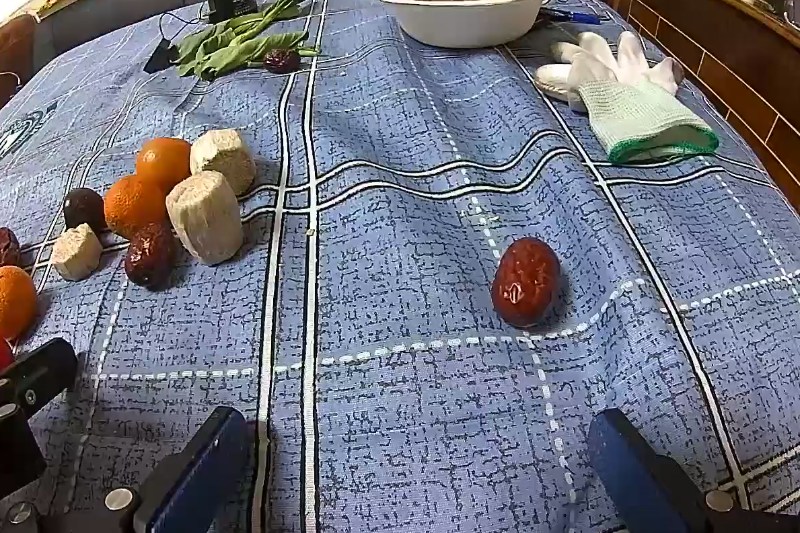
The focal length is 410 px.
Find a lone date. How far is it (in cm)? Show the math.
Pixel: (526, 291)
Edge pixels: (495, 271), (559, 294)
Apparent span = sqrt((559 - 495)^2 + (294 - 271)^2) = 68 px
Real span: about 2.1 cm
Distance from the camera = focal length * real span / apparent span = 410 * 2.1 / 68 = 12.7 cm
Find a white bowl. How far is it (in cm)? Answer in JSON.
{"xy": [464, 11], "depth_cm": 22.3}
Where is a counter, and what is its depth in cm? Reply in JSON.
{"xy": [424, 206], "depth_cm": 16.3}
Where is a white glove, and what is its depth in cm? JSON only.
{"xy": [632, 105], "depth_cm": 18.5}
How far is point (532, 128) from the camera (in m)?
0.177
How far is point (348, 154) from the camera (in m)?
0.176
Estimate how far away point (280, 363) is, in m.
0.124
